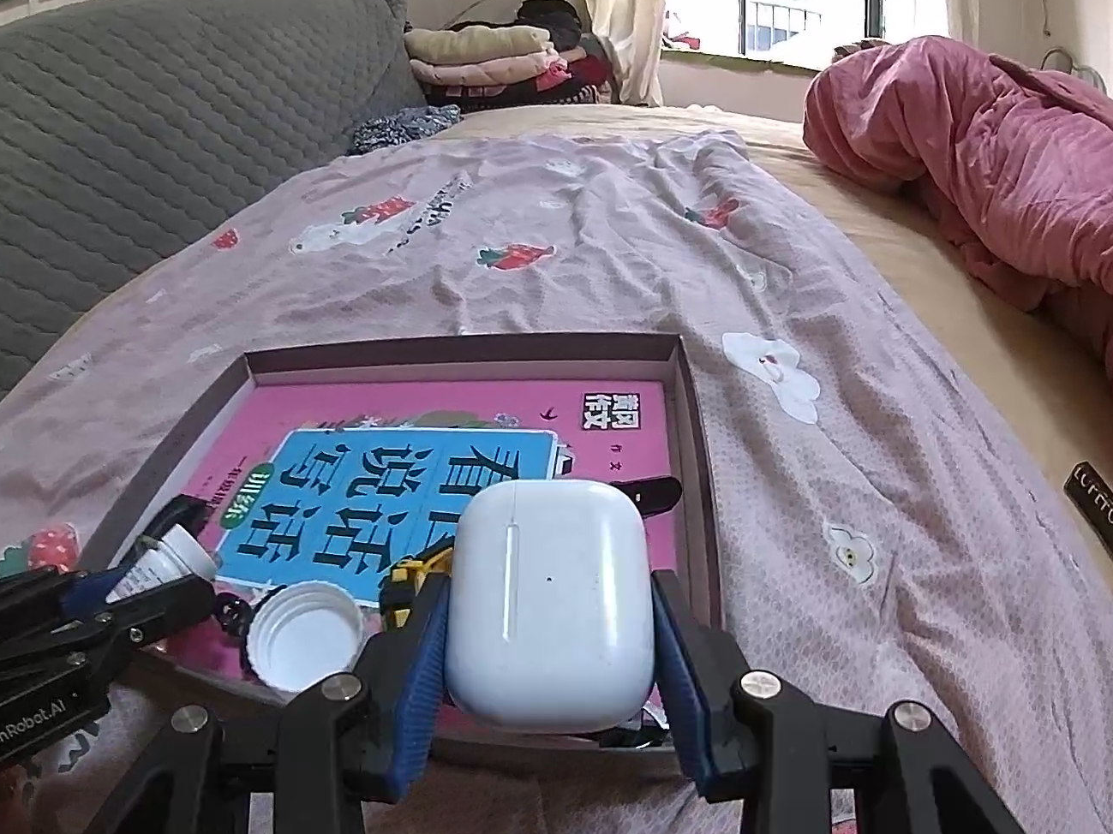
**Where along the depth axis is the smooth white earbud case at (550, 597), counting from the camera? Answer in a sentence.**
The z-distance from the camera to the smooth white earbud case at (550, 597) is 10.3 cm.

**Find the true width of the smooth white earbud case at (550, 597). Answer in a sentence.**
The real width of the smooth white earbud case at (550, 597) is roughly 4.2 cm.

